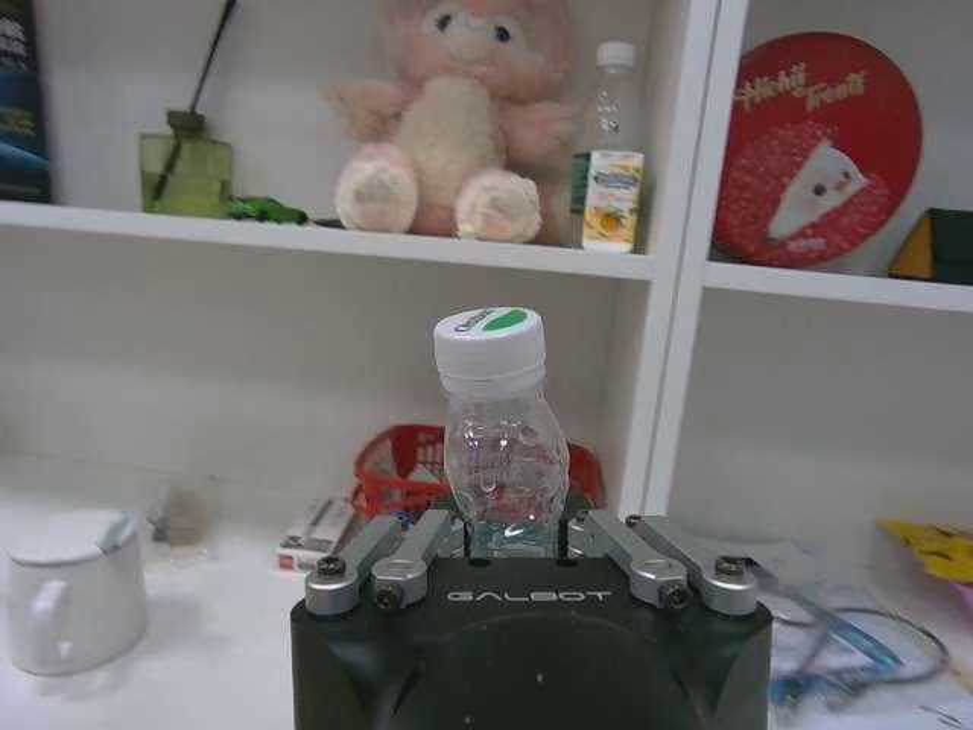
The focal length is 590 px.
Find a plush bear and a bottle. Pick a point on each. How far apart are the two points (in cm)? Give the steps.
Plush bear: at (464, 136), depth ≈ 54.0 cm
Bottle: at (610, 160), depth ≈ 45.9 cm
Offset across the image ≈ 12.6 cm
Depth offset = 54.0 - 45.9 = 8.1 cm
Total distance = √(offset across the image² + depth offset²) = √(12.6² + 8.1²) = 15.0 cm
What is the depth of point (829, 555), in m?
0.699
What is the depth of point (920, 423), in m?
0.655
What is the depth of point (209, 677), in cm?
44.4
